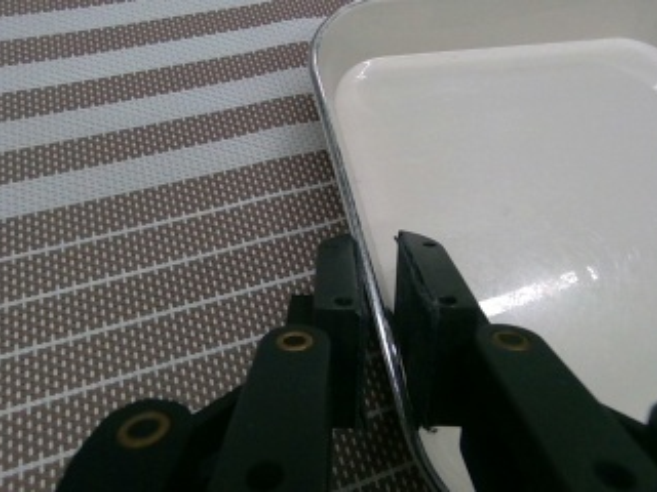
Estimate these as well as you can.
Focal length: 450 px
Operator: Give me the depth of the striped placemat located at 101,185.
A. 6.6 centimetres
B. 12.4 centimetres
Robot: B
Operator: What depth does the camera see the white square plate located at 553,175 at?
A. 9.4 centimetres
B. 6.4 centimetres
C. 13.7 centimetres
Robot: C
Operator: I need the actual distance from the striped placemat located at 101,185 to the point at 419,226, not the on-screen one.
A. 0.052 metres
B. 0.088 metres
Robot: B
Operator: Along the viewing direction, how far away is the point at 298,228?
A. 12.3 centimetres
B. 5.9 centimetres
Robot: A
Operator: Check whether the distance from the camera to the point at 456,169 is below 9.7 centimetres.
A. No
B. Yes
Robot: A
